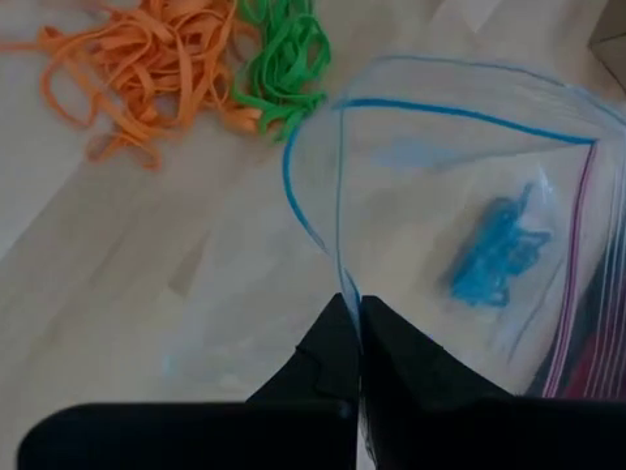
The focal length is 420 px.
Prompt: Please give distance of the surface at (x=348, y=159) from the surface at (x=352, y=225). (Unit: centimetres) Answer in a sentence.
Response: The distance of the surface at (x=348, y=159) from the surface at (x=352, y=225) is about 5.2 cm.

Prompt: Please determine how far apart the surface at (x=601, y=270) and the surface at (x=298, y=364) are. (Unit: centimetres) Answer in a sentence.
Response: Between the surface at (x=601, y=270) and the surface at (x=298, y=364), the distance is 54.5 cm.

Prompt: Under 20 cm from the camera, the surface at (x=348, y=159)?
Response: No

Prompt: what is distance between the surface at (x=560, y=193) and the surface at (x=274, y=65)
(Unit: centimetres) Answer in a sentence.
Response: As the crow flies, the surface at (x=560, y=193) to the surface at (x=274, y=65) is 34.5 cm.

Prompt: At what distance from the camera does the surface at (x=560, y=193) appear? (Unit: centimetres) Answer in a sentence.
Response: The depth of the surface at (x=560, y=193) is 45.3 cm.

Prompt: Which one is closer up, the surface at (x=274, y=65) or the surface at (x=601, y=270)? Answer in a sentence.
Response: Of the surface at (x=601, y=270) and the surface at (x=274, y=65), the one nearer the lens is the surface at (x=274, y=65).

Prompt: Find how much deeper the surface at (x=154, y=26) is than the surface at (x=298, y=364) in this image. (Unit: centimetres) Answer in a sentence.
Response: The additional distance from the camera to the surface at (x=154, y=26), beyond the surface at (x=298, y=364), is 16.9 cm.

Prompt: Looking at this photo, what's the depth of the surface at (x=352, y=225)? (Unit: centimetres) Answer in a sentence.
Response: In this image, the depth of the surface at (x=352, y=225) is roughly 34.2 cm.

